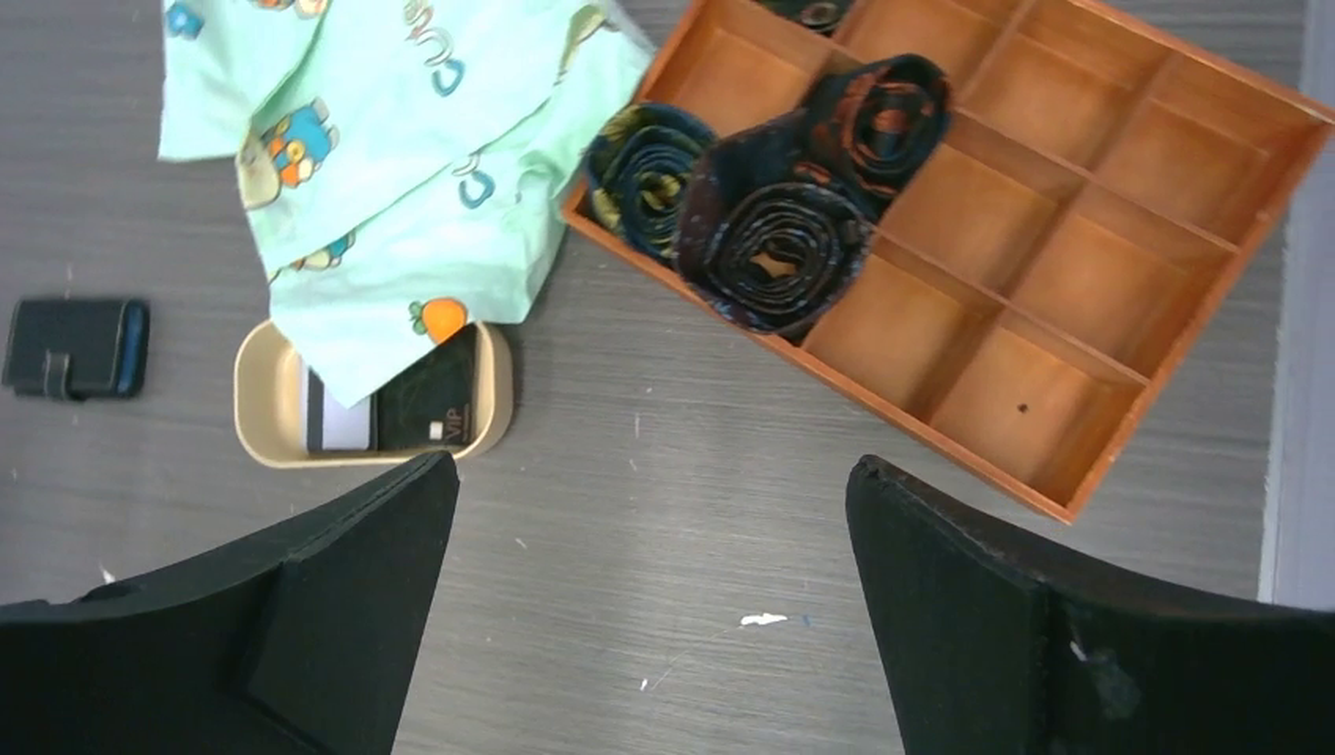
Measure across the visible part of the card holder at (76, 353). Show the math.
Physical size ~ 7.8 cm
Opposite edges: (74, 299), (74, 400)
Size in pixels = 400 - 299 = 101 px
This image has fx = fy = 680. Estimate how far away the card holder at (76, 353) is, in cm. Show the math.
Depth = focal length * physical size / size in pixels = 680 * 7.8 / 101 = 52.5 cm
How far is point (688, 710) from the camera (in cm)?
44.1
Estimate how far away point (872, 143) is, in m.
0.378
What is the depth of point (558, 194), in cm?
43.8
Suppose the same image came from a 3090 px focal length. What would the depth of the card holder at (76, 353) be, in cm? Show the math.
Depth = focal length * physical size / size in pixels = 3090 * 7.8 / 101 = 238.6 cm
